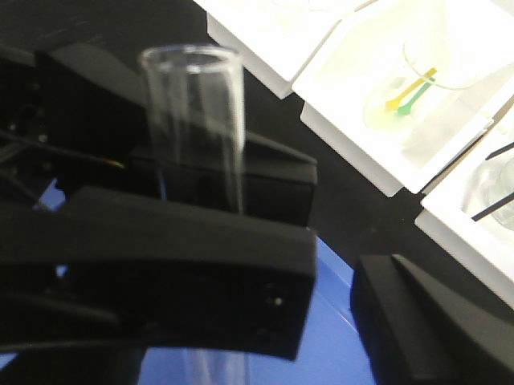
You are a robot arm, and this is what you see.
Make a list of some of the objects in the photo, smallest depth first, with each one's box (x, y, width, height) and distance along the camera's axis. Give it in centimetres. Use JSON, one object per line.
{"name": "clear glass beaker", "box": [140, 45, 105, 168], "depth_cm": 8.7}
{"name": "white plastic bin", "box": [416, 108, 98, 201], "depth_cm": 34.5}
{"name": "green plastic stick", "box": [397, 77, 38, 39], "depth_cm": 41.3}
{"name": "yellow plastic stick", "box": [386, 67, 51, 43], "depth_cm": 41.7}
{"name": "white plastic bin", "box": [292, 0, 222, 197], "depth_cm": 43.1}
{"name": "clear glass beaker", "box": [364, 33, 113, 114], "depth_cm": 43.6}
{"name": "white plastic bin", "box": [195, 0, 172, 99], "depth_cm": 45.7}

